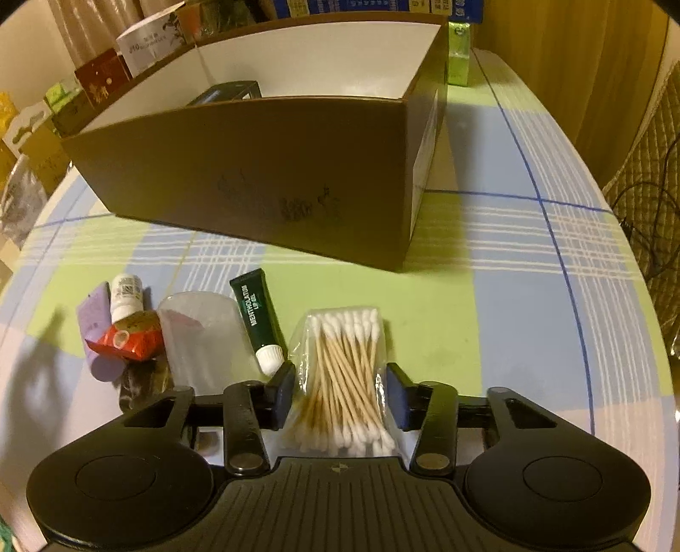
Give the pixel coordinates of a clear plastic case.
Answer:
[199, 340]

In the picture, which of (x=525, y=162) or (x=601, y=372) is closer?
(x=601, y=372)

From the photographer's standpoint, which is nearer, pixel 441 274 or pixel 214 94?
pixel 441 274

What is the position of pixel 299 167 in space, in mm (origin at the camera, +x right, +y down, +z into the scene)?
(-20, -66, 155)

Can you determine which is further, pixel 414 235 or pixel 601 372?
pixel 414 235

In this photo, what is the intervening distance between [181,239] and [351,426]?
0.222 metres

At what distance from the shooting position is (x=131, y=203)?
25.6 cm

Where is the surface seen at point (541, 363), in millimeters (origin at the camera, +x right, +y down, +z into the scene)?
(121, 42, 160)

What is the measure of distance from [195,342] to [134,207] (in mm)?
204

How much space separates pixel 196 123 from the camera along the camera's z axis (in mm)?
145

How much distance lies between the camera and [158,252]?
254 millimetres

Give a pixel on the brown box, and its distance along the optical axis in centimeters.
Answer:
(263, 170), 16.5 centimeters

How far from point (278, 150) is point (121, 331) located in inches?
5.33

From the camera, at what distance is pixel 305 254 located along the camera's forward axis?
0.741 feet

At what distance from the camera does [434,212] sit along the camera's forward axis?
231mm

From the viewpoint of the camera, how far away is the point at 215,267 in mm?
233

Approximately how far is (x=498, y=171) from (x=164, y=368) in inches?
11.83

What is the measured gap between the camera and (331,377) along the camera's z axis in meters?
0.138

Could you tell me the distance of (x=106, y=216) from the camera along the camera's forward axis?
1.002 feet
